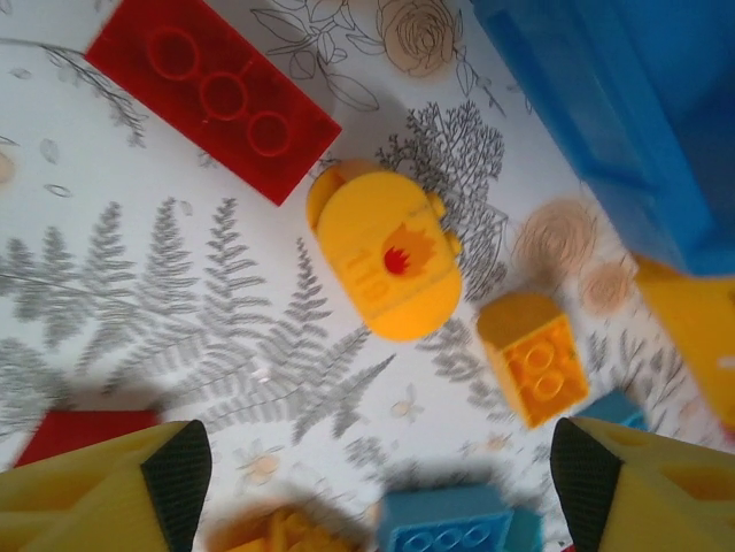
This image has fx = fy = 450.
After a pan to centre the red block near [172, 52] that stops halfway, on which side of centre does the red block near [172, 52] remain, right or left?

left

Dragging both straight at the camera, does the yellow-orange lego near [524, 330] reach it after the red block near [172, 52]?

yes

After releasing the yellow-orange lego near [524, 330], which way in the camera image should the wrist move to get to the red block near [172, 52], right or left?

left

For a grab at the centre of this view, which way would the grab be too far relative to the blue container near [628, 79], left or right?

left

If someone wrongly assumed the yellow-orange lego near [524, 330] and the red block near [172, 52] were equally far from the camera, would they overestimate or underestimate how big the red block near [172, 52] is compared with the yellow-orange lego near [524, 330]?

overestimate

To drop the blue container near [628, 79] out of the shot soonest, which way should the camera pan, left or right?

left

